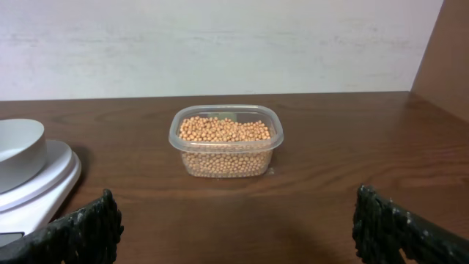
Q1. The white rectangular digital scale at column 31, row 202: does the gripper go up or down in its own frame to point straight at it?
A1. Go down.

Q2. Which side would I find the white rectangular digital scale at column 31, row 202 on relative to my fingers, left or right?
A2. That's left.

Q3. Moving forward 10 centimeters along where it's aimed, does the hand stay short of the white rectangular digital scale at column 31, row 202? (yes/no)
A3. Yes

